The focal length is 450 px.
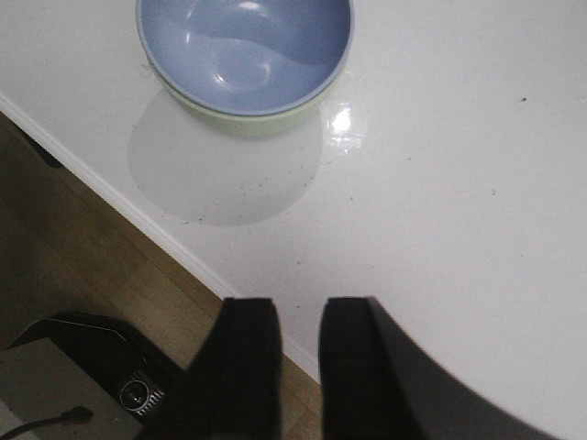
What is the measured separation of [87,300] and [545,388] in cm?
100.8

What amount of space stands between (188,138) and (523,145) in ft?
0.838

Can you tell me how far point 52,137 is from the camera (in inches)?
12.99

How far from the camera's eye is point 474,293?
0.306 metres

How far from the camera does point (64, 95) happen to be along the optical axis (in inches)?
13.47

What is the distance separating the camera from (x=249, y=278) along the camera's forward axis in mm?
300

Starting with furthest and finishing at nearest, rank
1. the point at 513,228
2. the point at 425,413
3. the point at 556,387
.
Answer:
the point at 513,228
the point at 556,387
the point at 425,413

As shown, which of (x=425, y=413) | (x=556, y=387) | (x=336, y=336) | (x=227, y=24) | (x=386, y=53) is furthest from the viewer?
(x=386, y=53)

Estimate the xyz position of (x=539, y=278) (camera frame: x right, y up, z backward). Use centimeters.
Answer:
(17.1, -4.7, -31.2)

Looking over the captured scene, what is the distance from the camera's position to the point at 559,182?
13.42 inches

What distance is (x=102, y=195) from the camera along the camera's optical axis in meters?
0.317

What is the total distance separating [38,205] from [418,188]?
108.8 cm

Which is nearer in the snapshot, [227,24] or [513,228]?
[513,228]

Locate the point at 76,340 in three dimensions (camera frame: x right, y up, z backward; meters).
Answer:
(-0.433, -0.265, -0.922)

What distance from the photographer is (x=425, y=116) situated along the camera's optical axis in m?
0.355

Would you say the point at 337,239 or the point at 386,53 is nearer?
the point at 337,239

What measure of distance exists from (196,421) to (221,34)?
32.7 centimetres

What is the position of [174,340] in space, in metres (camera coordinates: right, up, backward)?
(-0.266, -0.301, -1.041)

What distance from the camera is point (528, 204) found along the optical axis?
333 mm

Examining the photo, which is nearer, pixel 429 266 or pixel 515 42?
pixel 429 266

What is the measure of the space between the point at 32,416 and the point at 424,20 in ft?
2.281

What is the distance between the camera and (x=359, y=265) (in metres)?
0.308

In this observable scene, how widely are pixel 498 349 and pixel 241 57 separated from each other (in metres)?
0.277
